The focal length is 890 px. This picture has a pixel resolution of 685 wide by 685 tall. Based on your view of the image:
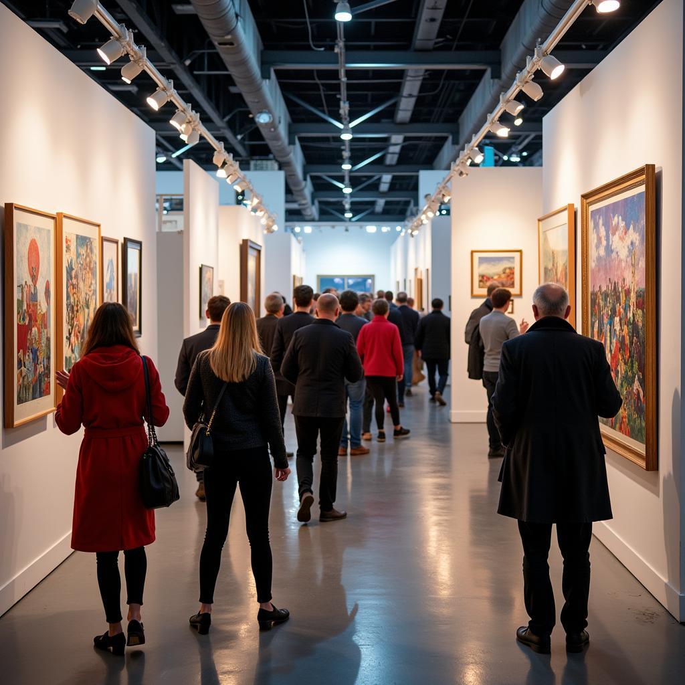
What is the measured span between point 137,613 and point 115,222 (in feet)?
12.4

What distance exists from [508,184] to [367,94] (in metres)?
6.11

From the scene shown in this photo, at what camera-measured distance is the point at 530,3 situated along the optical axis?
9523mm

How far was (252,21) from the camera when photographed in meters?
10.8

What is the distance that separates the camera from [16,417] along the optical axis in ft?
15.5

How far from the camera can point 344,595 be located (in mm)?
4918

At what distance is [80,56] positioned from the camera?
11719mm

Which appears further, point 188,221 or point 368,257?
point 368,257

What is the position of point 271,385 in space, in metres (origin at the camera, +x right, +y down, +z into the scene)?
(-0.34, 0.21, 4.34)

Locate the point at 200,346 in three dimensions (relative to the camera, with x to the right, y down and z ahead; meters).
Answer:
(-1.04, 0.03, 6.55)

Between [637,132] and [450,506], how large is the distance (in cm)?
322

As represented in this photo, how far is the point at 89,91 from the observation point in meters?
6.35

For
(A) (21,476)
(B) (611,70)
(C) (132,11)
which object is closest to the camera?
(A) (21,476)

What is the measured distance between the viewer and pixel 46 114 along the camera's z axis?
5.46 metres

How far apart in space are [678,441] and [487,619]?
1.31 m

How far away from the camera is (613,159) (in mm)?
5785

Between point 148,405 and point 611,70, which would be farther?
point 611,70

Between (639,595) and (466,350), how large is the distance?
7150 mm

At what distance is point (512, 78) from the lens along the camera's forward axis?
36.4 ft

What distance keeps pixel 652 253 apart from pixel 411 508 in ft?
9.97

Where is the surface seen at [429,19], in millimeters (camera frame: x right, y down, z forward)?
(1048, -3912, 10781)

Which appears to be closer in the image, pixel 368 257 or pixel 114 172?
pixel 114 172

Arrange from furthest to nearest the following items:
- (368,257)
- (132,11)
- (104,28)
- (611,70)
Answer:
(368,257) > (104,28) > (132,11) > (611,70)
